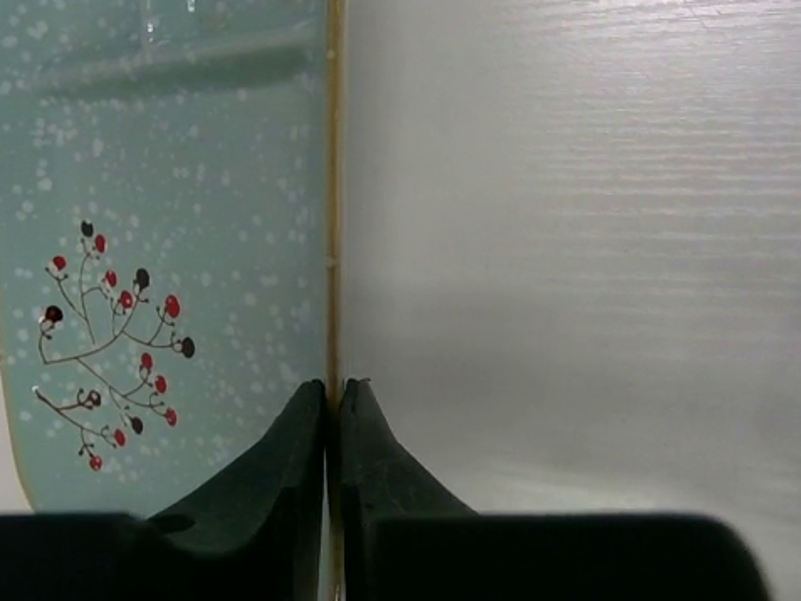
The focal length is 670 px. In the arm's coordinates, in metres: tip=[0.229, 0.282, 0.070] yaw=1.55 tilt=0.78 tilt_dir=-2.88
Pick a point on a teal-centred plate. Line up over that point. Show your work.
Teal-centred plate: at (146, 41)
Spot straight below the gripper: (379, 364)
Error right in the picture ≈ -0.056 m
Error up in the picture ≈ 0.087 m
Picture right, in the arm's axes = (cos(yaw), sin(yaw)) = (cos(1.55), sin(1.55)) = (0.021, 1.000)
Picture up, in the arm's axes = (-sin(yaw), cos(yaw)) = (-1.000, 0.021)
Move = error right × picture right + error up × picture up = -0.056 × (0.021, 1.000) + 0.087 × (-1.000, 0.021) = (-0.088, -0.054) m
Target = tip + move = (0.229, 0.282) + (-0.088, -0.054) = (0.141, 0.228) m
Distance to move = √((-0.088)² + (-0.054)²) = 0.103 m
Lined up to begin with (within 0.02 m)? 0.103 ≥ 0.02, so no
